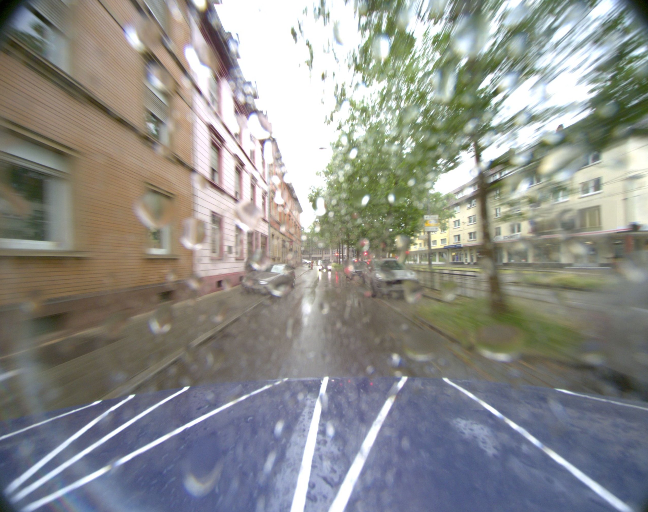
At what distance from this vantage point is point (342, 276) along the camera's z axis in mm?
24083

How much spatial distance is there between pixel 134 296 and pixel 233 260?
21.4 ft

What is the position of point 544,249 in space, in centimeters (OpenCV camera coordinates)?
(2661, -71, 2781)

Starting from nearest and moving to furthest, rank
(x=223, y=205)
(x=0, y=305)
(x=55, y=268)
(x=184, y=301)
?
(x=0, y=305)
(x=55, y=268)
(x=184, y=301)
(x=223, y=205)

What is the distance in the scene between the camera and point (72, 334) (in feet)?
14.2

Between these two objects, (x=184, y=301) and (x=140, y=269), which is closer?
(x=140, y=269)

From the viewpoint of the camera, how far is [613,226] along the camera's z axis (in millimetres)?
19930

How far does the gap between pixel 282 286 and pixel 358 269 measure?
333 inches

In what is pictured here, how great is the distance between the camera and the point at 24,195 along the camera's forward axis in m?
4.38

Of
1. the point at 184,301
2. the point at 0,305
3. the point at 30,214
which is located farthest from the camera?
the point at 184,301

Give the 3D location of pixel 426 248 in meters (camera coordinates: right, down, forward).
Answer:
(23.81, -1.81, 54.11)

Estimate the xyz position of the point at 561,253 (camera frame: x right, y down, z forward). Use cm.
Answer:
(2504, -24, 2425)

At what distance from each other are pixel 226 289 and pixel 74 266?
22.3ft

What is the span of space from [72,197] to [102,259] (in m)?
1.33

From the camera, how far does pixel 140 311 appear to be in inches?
233

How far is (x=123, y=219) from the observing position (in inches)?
222

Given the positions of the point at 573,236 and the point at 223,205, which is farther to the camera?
the point at 573,236

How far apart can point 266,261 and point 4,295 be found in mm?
16587

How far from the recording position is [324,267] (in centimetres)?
3470

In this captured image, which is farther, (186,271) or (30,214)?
(186,271)

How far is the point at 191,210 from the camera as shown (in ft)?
28.0

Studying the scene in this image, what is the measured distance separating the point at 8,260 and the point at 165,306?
3.58 metres

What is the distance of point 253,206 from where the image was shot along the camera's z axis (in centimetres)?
1661
